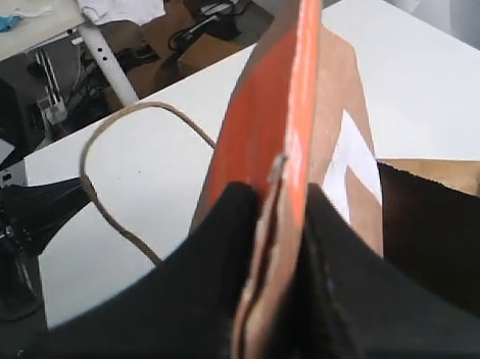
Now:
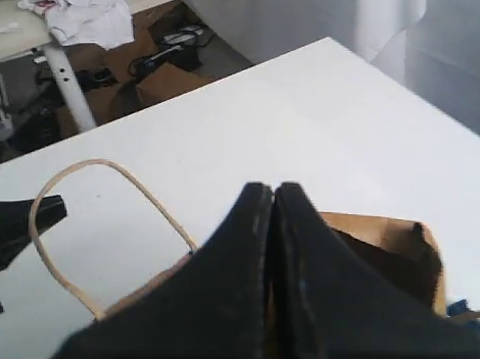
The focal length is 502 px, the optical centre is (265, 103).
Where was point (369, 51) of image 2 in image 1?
[409, 1]
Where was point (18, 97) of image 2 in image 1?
[68, 80]
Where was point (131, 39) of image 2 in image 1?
[162, 12]
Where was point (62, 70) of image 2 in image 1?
[100, 50]
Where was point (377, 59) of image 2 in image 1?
[419, 9]
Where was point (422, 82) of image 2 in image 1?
[469, 29]
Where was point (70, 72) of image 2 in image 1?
[108, 51]
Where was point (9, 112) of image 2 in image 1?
[61, 95]
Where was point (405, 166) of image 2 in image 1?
[452, 121]
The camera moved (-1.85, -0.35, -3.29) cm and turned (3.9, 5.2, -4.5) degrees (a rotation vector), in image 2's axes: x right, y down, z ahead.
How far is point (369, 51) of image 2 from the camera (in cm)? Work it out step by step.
Same point in image 1: (409, 1)
Lens distortion: small
Without the rotation = (409, 1) rotated by (-3.9, -5.2, 4.5) degrees = (366, 47)
Disparity in y = 47 - 51 = -4 px, too small to triangulate
Depth ≈ 132.6 cm
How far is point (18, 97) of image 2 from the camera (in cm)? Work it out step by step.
Same point in image 1: (68, 80)
Lens distortion: small
Without the rotation = (68, 80) rotated by (-3.9, -5.2, 4.5) degrees = (15, 96)
Disparity in x = 15 - 18 = -3 px, too small to triangulate
Depth ≈ 257.2 cm
